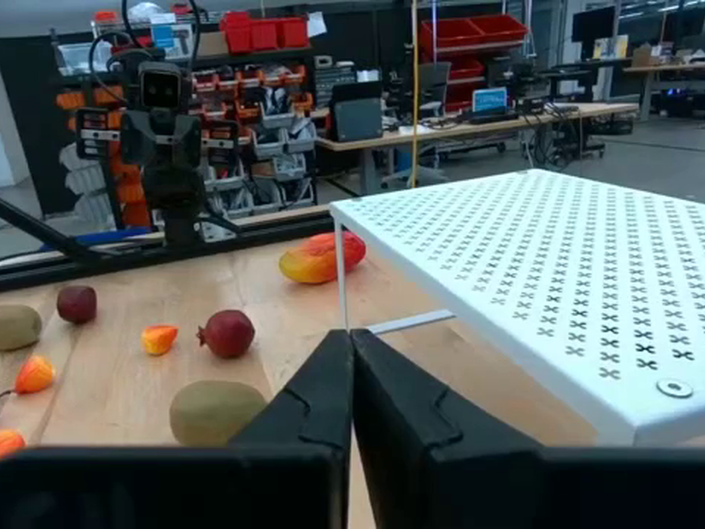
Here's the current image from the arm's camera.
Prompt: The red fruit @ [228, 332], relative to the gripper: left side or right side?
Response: Left.

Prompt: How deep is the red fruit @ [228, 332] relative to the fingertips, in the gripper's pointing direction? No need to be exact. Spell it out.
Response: Thirty centimetres.

